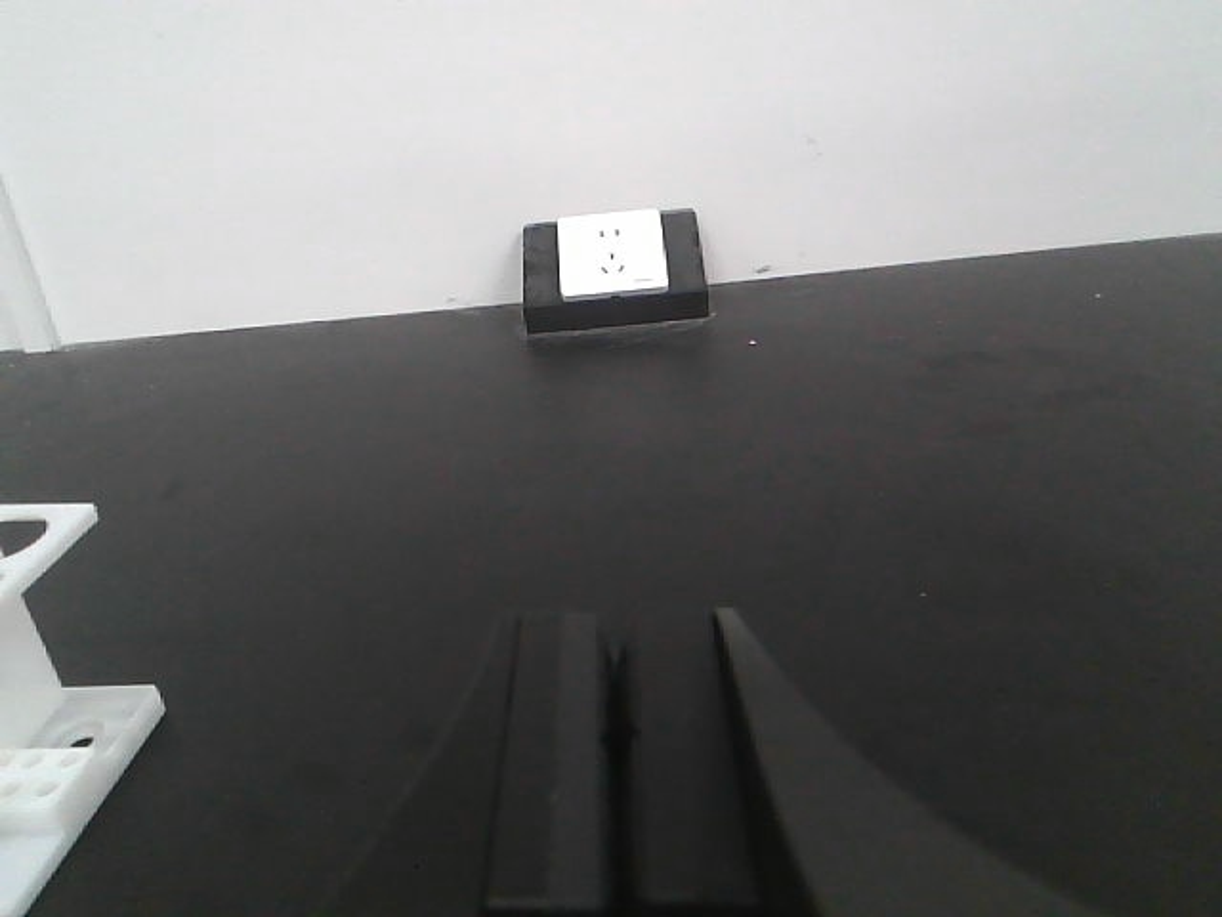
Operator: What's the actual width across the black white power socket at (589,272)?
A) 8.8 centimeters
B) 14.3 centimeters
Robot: B
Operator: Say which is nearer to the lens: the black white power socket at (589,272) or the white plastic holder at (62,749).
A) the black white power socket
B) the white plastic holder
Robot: B
